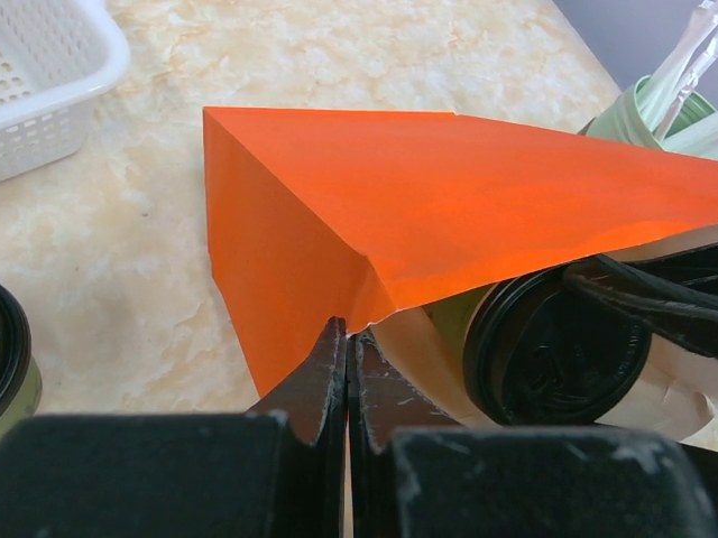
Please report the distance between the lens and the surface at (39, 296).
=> around 323 mm
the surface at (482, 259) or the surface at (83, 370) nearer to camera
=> the surface at (482, 259)
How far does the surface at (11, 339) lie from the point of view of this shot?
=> around 210 mm
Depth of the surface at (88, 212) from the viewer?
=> around 358 mm
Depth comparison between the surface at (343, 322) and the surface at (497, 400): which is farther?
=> the surface at (497, 400)
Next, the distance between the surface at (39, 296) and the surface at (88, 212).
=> around 72 mm
